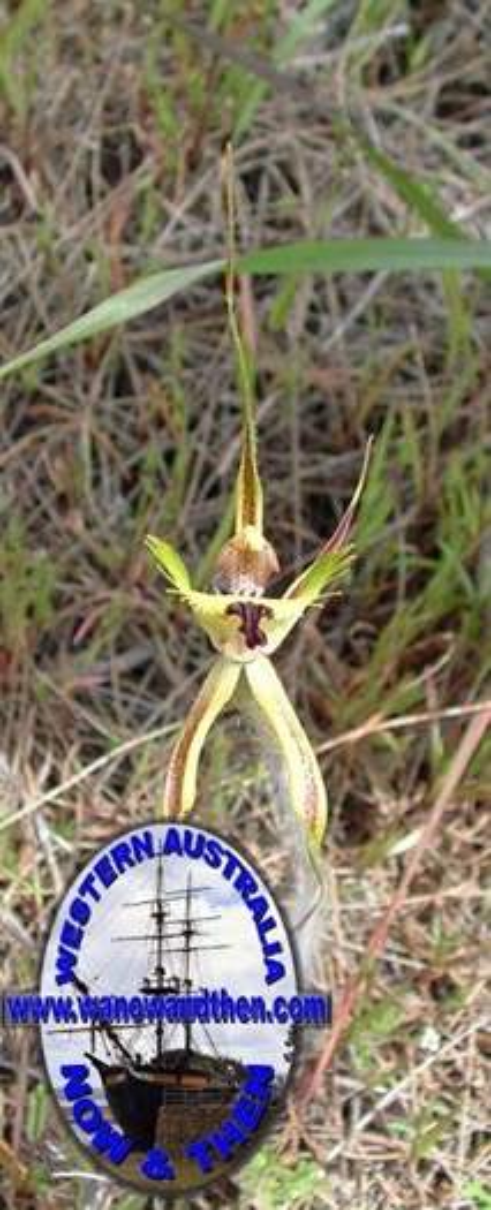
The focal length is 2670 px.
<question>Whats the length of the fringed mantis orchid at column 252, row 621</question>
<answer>8.8 cm</answer>
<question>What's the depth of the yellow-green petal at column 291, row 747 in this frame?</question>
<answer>35.0 cm</answer>
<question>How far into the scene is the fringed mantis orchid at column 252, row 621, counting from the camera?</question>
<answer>34.6 cm</answer>
